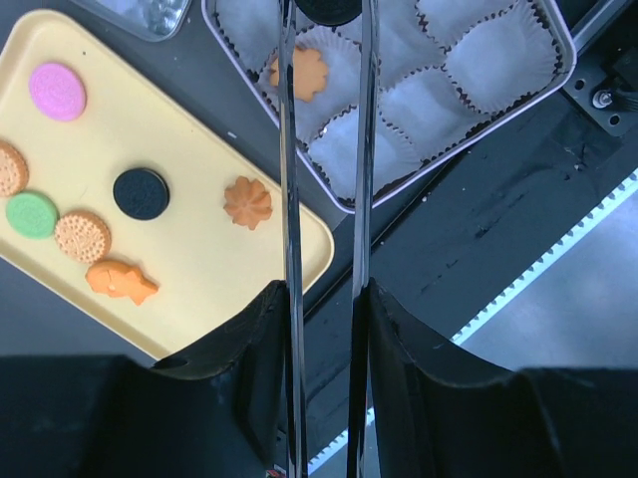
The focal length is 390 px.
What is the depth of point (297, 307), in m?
0.114
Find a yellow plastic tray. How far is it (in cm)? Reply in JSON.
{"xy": [211, 264], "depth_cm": 36.2}
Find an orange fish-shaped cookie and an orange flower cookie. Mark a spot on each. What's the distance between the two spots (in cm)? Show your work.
Orange fish-shaped cookie: at (112, 278), depth ~ 35.4 cm
Orange flower cookie: at (249, 201), depth ~ 32.9 cm
Gap across the image ~ 14.8 cm
Depth gap = 35.4 - 32.9 = 2.5 cm
Total distance = sqrt(gap across the image**2 + depth gap**2) = sqrt(14.8**2 + 2.5**2) = 15.0 cm
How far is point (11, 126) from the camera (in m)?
0.326
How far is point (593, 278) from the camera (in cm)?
34.7
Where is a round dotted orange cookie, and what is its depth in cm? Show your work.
Location: (83, 236)
Edges: (63, 216), (103, 256)
Span in the image = sqrt((103 - 63)**2 + (256 - 216)**2) = 57 px
Physical span ~ 4.8 cm
Depth = focal length * physical span / span in the image = 390 * 4.8 / 57 = 32.8 cm
